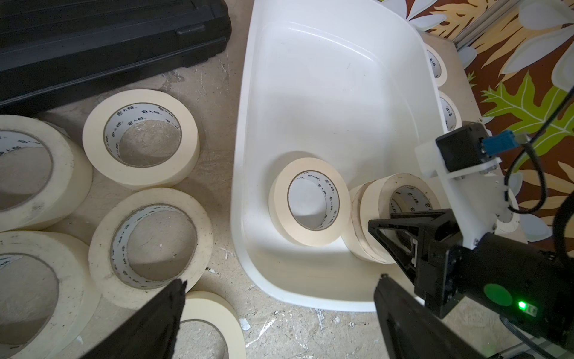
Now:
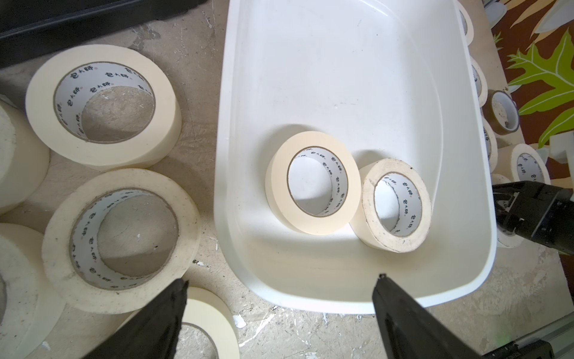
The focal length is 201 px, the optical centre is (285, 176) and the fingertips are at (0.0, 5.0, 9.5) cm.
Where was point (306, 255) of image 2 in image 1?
[304, 265]
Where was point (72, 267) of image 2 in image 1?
[111, 269]
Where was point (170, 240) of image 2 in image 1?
[187, 250]
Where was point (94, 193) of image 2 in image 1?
[131, 208]
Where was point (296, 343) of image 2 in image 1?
[295, 346]
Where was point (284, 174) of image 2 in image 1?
[285, 193]
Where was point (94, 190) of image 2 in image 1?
[131, 205]
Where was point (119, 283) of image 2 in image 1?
[146, 284]
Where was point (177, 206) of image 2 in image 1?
[196, 219]
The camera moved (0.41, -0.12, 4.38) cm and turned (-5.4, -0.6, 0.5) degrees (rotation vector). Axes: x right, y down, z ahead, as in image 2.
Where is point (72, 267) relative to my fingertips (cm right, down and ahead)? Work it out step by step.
Same point in image 1: (111, 269)
Lens distortion: small
Corrected for the turn = (111, 269) rotated by (5.4, 0.6, -0.5) degrees = (122, 248)
Disparity in x = 122 - 72 = 50 px
Pixels from centre = 122 - 285 = -163 px
Depth = (focal length · move right - pixels from centre · move ahead) / disparity = (201 · 0.41 - (-163) · 4.38) / 50 = (82.41 - (-713.94)) / 50 = 796.35 / 50 = 15.9 cm
Right of the camera ≈ -16.9 cm
Down from the camera ≈ 6.8 cm
From the fingertips = (right, down, depth) - fingertips = (-16.9, 6.8, 15.9) - (0.0, 5.0, 9.5) = (-16.9, 1.8, 6.4) cm
Would the fingertips close on that exact spot? no
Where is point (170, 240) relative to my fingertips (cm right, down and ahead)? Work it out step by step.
Same point in image 1: (187, 250)
Lens distortion: small
Corrected for the turn = (187, 250) rotated by (5.4, 0.6, -0.5) degrees = (193, 230)
Disparity in x = 193 - 170 = 23 px
Pixels from centre = 193 - 285 = -92 px
Depth = (focal length · move right - pixels from centre · move ahead) / disparity = (201 · 0.41 - (-92) · 4.38) / 23 = (82.41 - (-402.96)) / 23 = 485.37 / 23 = 21.1 cm
Right of the camera ≈ -12.1 cm
Down from the camera ≈ 6.4 cm
From the fingertips = (right, down, depth) - fingertips = (-12.1, 6.4, 21.1) - (0.0, 5.0, 9.5) = (-12.1, 1.4, 11.6) cm
Would the fingertips close on that exact spot? no
